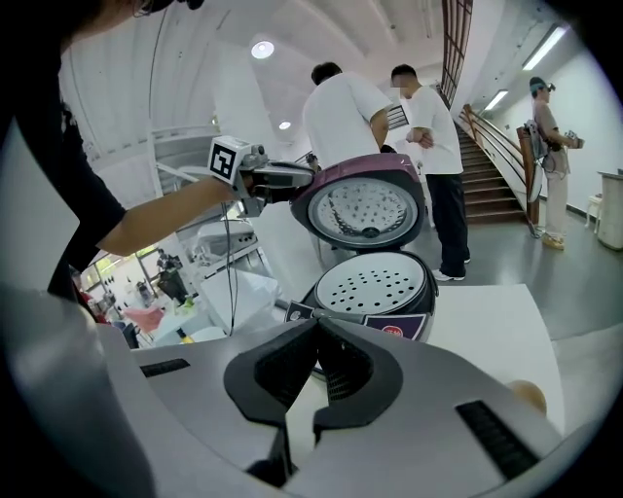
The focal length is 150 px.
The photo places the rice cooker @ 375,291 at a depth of 0.312 meters.
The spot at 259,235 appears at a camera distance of 0.868 meters.
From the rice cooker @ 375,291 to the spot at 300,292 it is 0.643 meters.
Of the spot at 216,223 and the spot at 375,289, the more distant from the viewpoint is the spot at 216,223.
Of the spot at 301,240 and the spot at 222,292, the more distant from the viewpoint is the spot at 222,292.
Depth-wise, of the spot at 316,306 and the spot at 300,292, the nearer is the spot at 316,306.
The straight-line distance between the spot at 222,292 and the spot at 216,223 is 0.957 meters.
